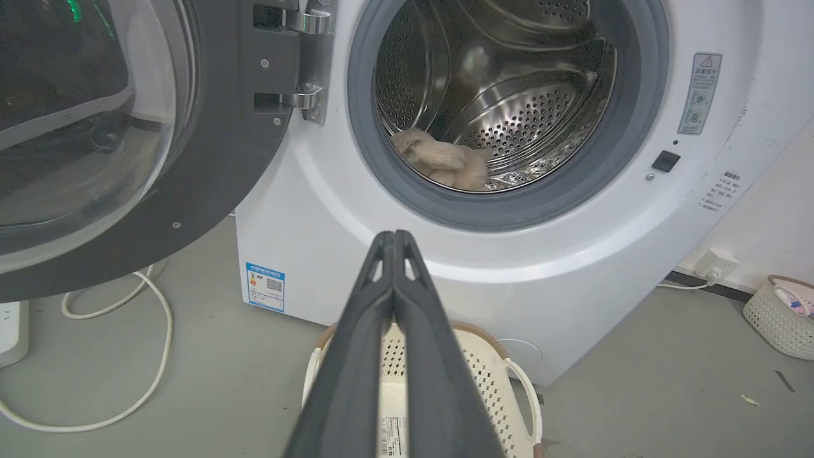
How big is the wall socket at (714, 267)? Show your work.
Physical size ≈ 11.3 cm
Edges: (704, 279), (726, 253)
Size in pixels = √((726 - 704)² + (279 - 253)²) = 34 px
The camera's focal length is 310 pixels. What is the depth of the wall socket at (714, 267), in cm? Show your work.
Depth = focal length · physical size / size in pixels = 310 · 11.3 / 34 = 103.0 cm
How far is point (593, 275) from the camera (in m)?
0.45
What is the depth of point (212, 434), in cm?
45.9
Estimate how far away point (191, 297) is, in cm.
62.1
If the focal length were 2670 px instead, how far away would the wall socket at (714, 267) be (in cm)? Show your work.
Depth = focal length · physical size / size in pixels = 2670 · 11.3 / 34 = 887.4 cm
